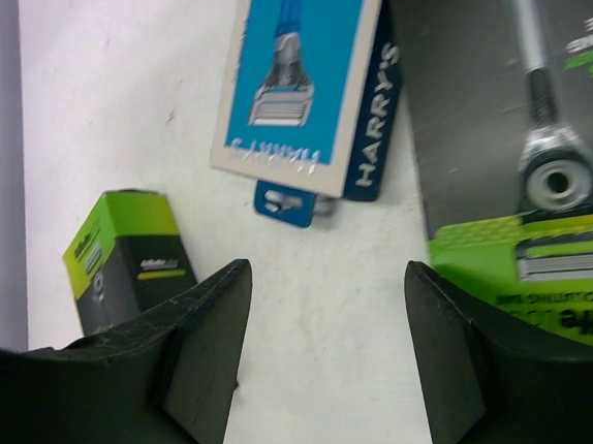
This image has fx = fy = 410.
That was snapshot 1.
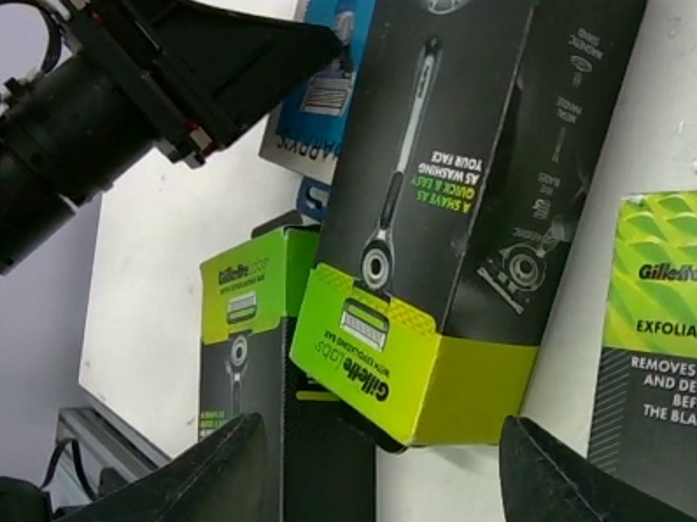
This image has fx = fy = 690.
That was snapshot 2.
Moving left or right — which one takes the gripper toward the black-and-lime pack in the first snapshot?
left
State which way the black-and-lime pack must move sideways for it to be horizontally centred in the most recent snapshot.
left
